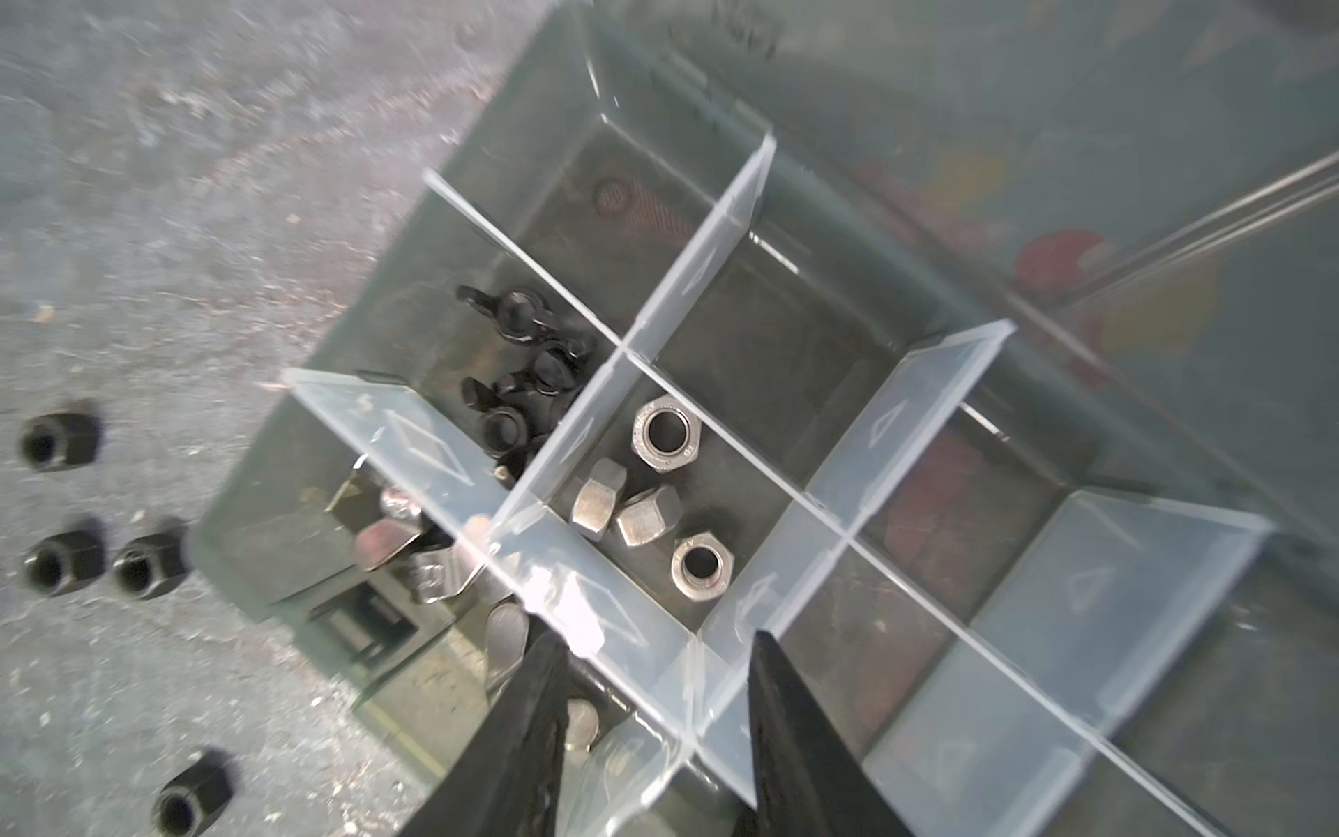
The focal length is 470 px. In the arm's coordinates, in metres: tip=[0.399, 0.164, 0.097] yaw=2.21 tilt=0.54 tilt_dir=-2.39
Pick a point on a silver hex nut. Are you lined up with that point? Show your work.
Silver hex nut: at (648, 518)
Going straight down, the gripper lands at: (676, 573)
Error right in the image ≈ -0.009 m
Error up in the image ≈ 0.020 m
Image right, in the arm's axes = (cos(yaw), sin(yaw)) = (cos(2.21), sin(2.21)) = (-0.597, 0.803)
Image up, in the arm's axes = (-sin(yaw), cos(yaw)) = (-0.803, -0.597)
Move = error right × image right + error up × image up = -0.009 × (-0.597, 0.803) + 0.020 × (-0.803, -0.597) = (-0.011, -0.019) m
Target = tip + move = (0.399, 0.164) + (-0.011, -0.019) = (0.388, 0.145) m
Length of the move = √((-0.011)² + (-0.019)²) = 0.022 m
Lined up (within 0.02 m)? 0.022 ≥ 0.02, so no
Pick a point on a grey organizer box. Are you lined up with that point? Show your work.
Grey organizer box: at (978, 759)
Going straight down, the gripper lands at: (676, 573)
Error right in the image ≈ 0.087 m
Error up in the image ≈ -0.039 m
Image right, in the arm's axes = (cos(yaw), sin(yaw)) = (cos(2.21), sin(2.21)) = (-0.597, 0.803)
Image up, in the arm's axes = (-sin(yaw), cos(yaw)) = (-0.803, -0.597)
Move = error right × image right + error up × image up = 0.087 × (-0.597, 0.803) + (-0.039) × (-0.803, -0.597) = (-0.021, 0.093) m
Target = tip + move = (0.399, 0.164) + (-0.021, 0.093) = (0.378, 0.257) m
Length of the move = √((-0.021)² + 0.093²) = 0.095 m
Lined up (within 0.02 m)? 0.095 ≥ 0.02, so no
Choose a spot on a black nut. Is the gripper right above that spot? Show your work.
Black nut: at (150, 570)
Going straight down, the gripper lands at: (676, 573)
Error right in the image ≈ -0.216 m
Error up in the image ≈ -0.007 m
Image right, in the arm's axes = (cos(yaw), sin(yaw)) = (cos(2.21), sin(2.21)) = (-0.597, 0.803)
Image up, in the arm's axes = (-sin(yaw), cos(yaw)) = (-0.803, -0.597)
Move = error right × image right + error up × image up = -0.216 × (-0.597, 0.803) + (-0.007) × (-0.803, -0.597) = (0.135, -0.169) m
Target = tip + move = (0.399, 0.164) + (0.135, -0.169) = (0.534, -0.005) m
Length of the move = √(0.135² + (-0.169)²) = 0.216 m
Lined up (within 0.02 m)? 0.216 ≥ 0.02, so no
